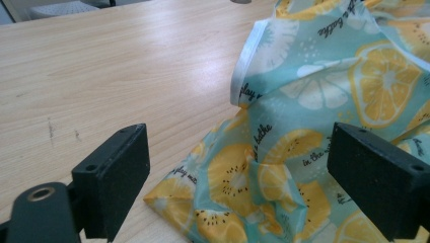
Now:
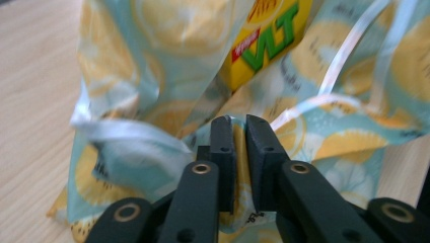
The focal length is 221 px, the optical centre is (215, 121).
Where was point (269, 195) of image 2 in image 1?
on the gripper
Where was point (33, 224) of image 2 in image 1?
hidden
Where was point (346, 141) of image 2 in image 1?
out of view
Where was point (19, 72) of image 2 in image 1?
[125, 64]
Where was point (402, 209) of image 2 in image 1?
on the gripper
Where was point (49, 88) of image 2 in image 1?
[149, 84]
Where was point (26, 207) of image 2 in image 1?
hidden
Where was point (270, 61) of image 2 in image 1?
hidden
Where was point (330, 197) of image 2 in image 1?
on the gripper
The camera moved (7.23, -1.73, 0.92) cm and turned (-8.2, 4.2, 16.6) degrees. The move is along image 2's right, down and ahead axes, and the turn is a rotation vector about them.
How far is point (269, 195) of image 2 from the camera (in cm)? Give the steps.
Match in image 1: it moves with the camera, so can't triangulate
Depth by eye ≈ 7.5 cm
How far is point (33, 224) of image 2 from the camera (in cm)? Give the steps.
Match in image 1: hidden, so can't triangulate
Depth by eye ≈ 16.2 cm
